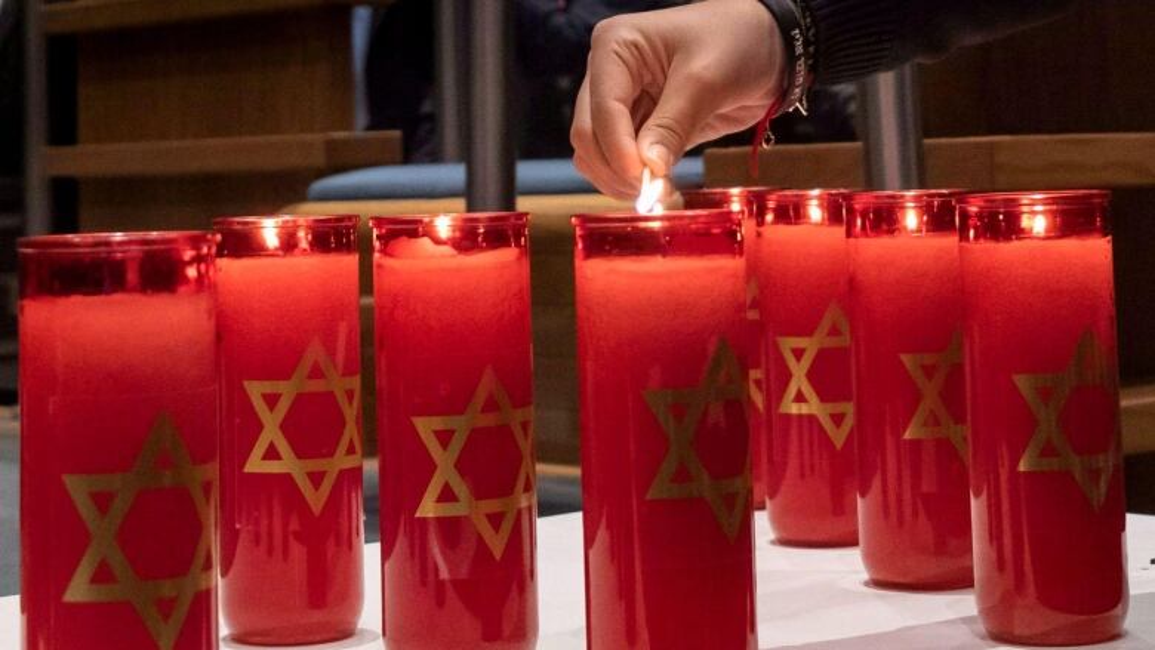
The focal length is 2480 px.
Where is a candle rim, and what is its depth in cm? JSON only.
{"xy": [114, 242], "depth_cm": 88.9}
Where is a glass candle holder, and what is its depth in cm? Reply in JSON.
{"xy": [909, 388], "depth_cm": 112.0}
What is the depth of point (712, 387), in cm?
95.9
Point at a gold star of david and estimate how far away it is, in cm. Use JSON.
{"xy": [684, 434], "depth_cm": 95.5}
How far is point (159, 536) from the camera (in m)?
0.897
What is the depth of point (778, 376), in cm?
124.4
